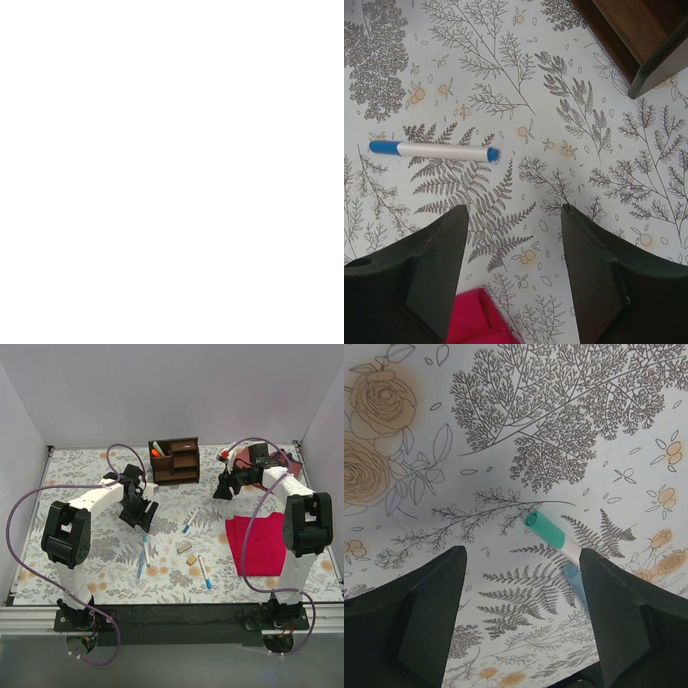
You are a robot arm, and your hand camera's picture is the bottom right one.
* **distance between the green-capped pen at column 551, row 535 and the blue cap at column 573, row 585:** 72mm
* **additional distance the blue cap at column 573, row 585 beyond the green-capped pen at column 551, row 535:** 50mm
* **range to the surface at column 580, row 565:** 146mm
